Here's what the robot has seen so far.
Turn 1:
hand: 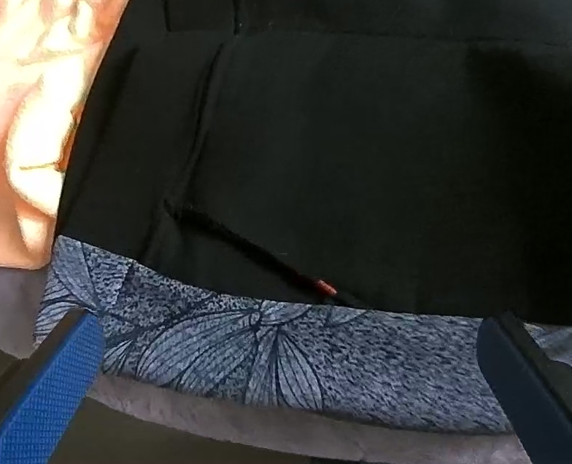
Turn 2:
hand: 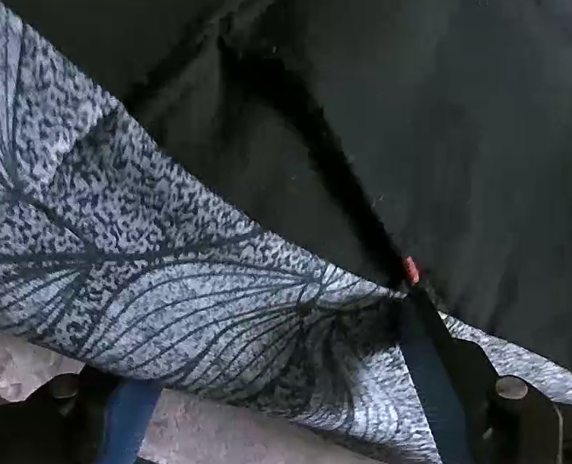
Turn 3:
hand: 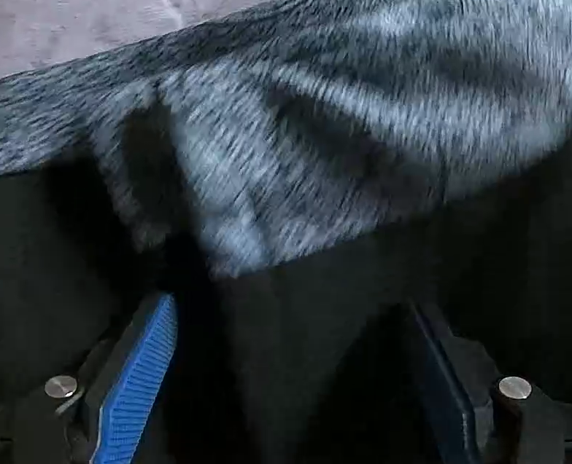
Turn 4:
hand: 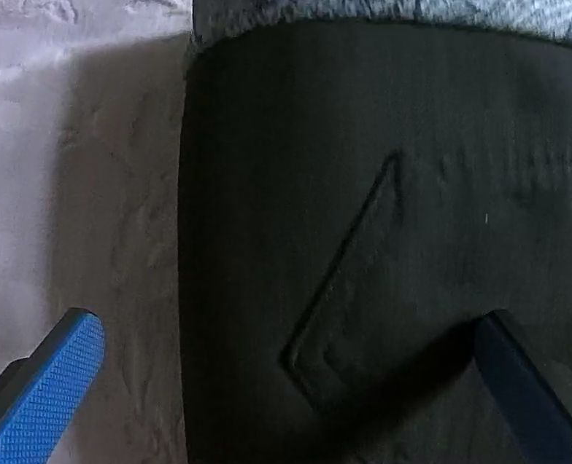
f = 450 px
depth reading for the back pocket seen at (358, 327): 108 mm
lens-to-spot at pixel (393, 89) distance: 107 mm
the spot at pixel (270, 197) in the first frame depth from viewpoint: 209 mm
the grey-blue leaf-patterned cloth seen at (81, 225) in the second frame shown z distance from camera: 76 mm
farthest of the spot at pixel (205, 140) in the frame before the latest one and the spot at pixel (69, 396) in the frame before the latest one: the spot at pixel (205, 140) in the frame before the latest one
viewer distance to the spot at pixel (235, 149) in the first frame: 214 mm
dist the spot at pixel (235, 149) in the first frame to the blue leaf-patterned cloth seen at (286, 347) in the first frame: 96 mm
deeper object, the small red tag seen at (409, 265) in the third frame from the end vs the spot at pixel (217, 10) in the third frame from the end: the small red tag seen at (409, 265) in the third frame from the end
